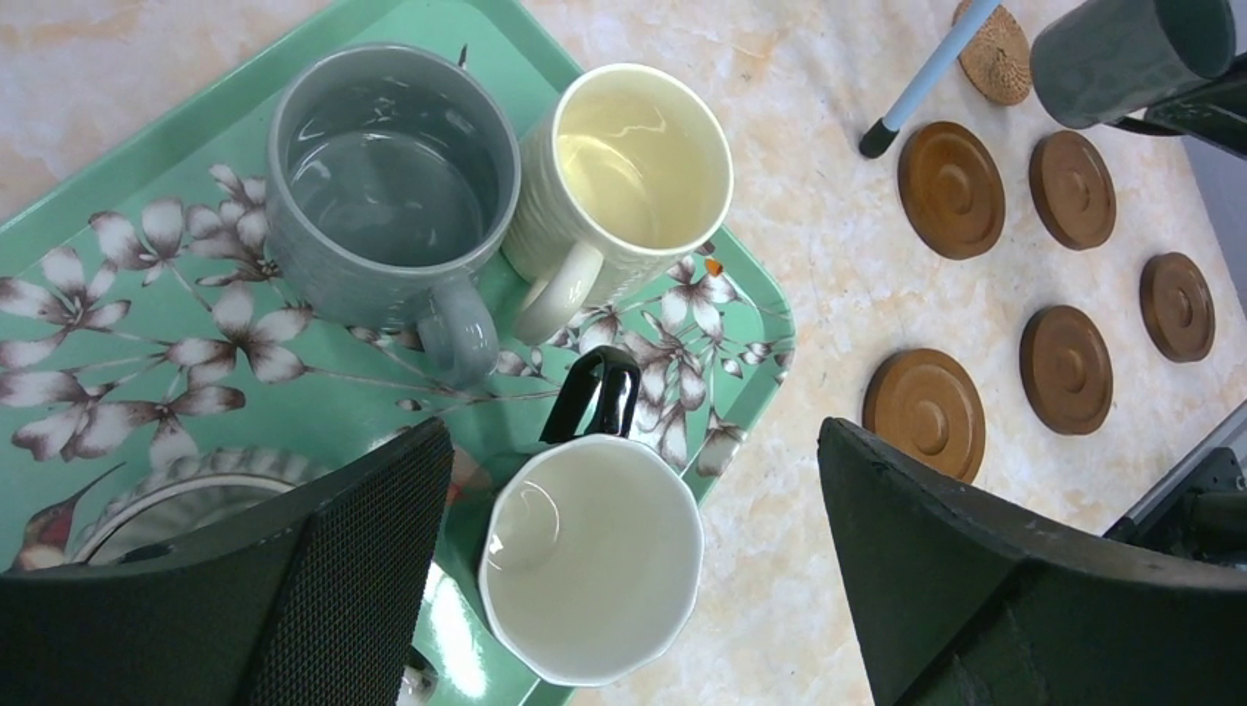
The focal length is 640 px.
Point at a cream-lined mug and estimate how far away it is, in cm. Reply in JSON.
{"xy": [625, 155], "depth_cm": 35.6}
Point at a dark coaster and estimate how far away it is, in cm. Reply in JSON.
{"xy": [924, 405], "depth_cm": 44.7}
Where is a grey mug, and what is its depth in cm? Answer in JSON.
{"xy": [391, 136], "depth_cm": 30.9}
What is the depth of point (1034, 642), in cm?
6.8
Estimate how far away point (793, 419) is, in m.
0.406
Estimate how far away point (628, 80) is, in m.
0.289
